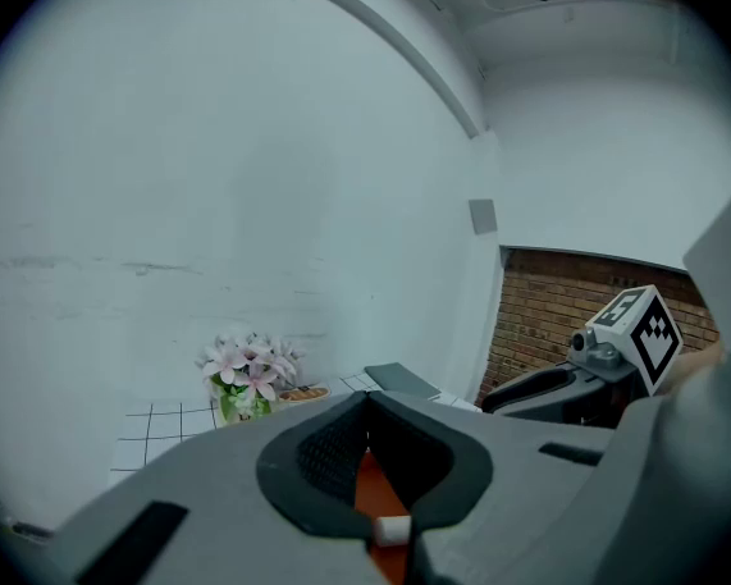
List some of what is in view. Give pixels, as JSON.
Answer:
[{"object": "cylinder", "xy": [392, 530]}, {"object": "orange drawer", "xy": [370, 484]}]

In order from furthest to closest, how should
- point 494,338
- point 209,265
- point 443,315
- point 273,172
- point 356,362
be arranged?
1. point 494,338
2. point 443,315
3. point 356,362
4. point 273,172
5. point 209,265

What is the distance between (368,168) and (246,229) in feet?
1.294

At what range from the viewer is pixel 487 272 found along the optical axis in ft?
3.517

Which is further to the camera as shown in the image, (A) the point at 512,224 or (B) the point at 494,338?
(B) the point at 494,338

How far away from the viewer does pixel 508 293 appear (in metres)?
1.132

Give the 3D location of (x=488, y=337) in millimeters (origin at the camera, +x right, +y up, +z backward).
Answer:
(821, -295, -1151)

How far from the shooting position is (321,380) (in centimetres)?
52.3

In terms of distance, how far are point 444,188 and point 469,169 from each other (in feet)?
1.344

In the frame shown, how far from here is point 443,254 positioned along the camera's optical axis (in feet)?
2.909

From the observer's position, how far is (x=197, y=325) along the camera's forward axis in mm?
309

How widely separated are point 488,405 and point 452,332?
1018mm

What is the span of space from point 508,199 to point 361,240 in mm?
1089

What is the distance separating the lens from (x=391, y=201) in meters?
0.611

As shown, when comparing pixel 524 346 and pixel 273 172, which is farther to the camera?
pixel 524 346

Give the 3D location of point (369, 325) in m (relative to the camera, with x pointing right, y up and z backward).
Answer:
(0.013, -0.109, -0.623)

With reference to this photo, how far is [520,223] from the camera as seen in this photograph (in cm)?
94.5

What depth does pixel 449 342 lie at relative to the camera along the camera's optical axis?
1095 mm
